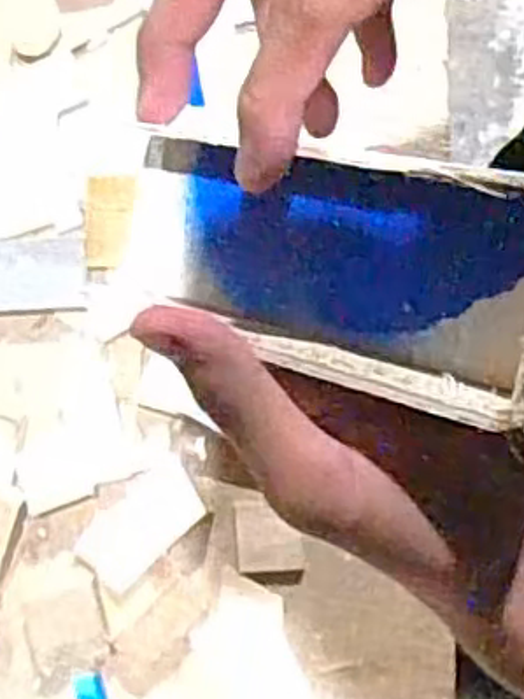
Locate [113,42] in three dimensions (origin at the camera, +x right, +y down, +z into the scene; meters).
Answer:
(-0.103, -0.211, 0.676)

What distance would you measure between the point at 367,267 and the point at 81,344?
427 mm

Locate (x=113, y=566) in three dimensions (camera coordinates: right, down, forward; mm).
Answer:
(-94, 134, 655)

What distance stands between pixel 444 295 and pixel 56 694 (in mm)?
486

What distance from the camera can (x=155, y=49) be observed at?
0.264 metres

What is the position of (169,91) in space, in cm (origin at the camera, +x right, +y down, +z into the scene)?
(-2.5, -7.0, 26.8)

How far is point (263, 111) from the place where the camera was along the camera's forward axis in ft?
0.773

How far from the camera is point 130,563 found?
0.654m

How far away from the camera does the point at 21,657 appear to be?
2.150ft

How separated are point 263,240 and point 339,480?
0.234ft

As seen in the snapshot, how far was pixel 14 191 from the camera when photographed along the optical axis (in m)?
0.668

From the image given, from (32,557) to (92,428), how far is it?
0.292 feet

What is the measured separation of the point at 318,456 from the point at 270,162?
74 mm

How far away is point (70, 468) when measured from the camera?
65.2 cm

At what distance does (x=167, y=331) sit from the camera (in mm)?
255

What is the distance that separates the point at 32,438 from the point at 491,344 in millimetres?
450

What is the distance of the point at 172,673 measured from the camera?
2.145ft

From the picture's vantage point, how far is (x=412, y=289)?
270 millimetres
